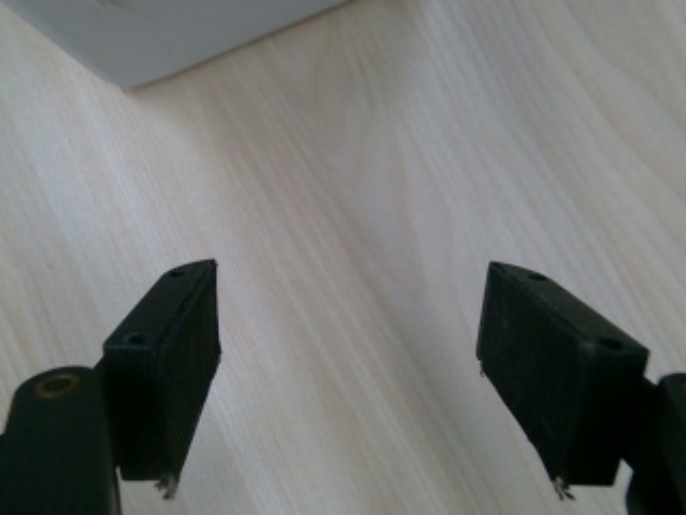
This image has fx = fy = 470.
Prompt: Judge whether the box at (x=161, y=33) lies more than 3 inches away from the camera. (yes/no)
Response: Yes.

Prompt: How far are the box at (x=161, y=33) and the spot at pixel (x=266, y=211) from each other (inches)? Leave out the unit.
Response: 3.2

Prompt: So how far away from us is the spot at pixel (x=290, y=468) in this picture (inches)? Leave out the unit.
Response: 8.0

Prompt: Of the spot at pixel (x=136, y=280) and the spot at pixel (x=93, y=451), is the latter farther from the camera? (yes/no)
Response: No.

